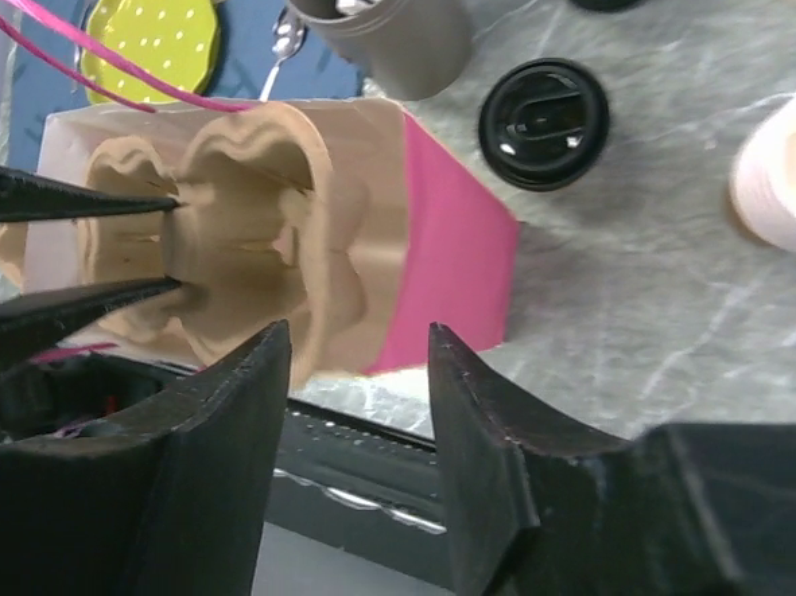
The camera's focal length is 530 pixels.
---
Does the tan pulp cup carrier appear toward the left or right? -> Left
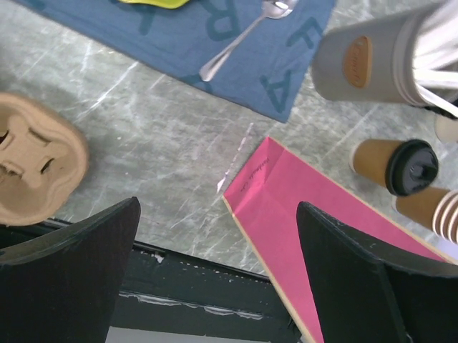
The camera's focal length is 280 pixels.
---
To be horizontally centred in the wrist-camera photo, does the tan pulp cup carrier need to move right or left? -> Right
